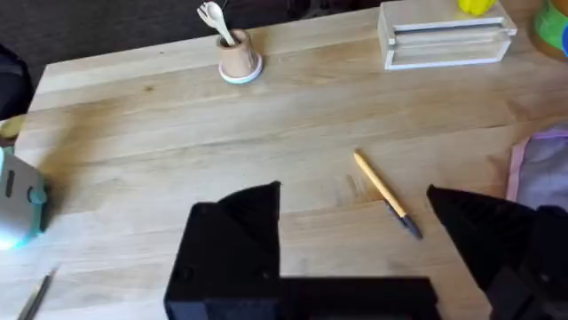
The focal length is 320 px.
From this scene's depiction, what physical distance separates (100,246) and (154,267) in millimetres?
92

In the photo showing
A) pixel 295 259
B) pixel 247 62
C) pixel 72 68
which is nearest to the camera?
pixel 295 259

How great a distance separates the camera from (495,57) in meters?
0.51

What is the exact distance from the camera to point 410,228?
15.88 inches

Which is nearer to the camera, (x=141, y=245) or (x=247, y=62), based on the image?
(x=141, y=245)

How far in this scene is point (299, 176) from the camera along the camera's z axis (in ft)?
1.51

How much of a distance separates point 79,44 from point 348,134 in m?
2.33

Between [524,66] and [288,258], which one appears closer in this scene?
[288,258]

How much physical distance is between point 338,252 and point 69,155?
18.13 inches

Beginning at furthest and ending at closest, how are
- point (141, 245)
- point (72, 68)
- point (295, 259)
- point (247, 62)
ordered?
1. point (72, 68)
2. point (247, 62)
3. point (141, 245)
4. point (295, 259)

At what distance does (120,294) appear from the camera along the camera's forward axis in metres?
0.42

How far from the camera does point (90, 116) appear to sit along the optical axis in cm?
57.2

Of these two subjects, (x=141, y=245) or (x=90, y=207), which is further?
(x=90, y=207)

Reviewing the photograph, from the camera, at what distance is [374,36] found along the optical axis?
1.844 ft

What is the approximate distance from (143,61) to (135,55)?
0.03 m

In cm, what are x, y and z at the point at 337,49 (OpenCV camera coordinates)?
(9.7, -19.7, 56.0)

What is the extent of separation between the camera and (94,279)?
0.44 m

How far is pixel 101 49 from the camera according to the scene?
6.896 ft

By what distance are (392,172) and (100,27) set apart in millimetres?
2441

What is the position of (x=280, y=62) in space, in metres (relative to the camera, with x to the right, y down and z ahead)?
(-0.003, -0.175, 0.564)

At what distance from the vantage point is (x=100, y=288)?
43.2 centimetres

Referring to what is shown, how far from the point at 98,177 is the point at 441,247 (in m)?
0.50

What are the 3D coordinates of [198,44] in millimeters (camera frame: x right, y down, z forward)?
(-159, -225, 616)
